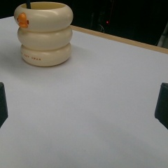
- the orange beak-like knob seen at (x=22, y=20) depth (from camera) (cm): 22
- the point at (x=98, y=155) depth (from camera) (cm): 15
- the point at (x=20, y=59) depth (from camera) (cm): 30
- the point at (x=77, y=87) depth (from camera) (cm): 24
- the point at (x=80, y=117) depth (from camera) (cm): 19
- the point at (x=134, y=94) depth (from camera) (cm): 24
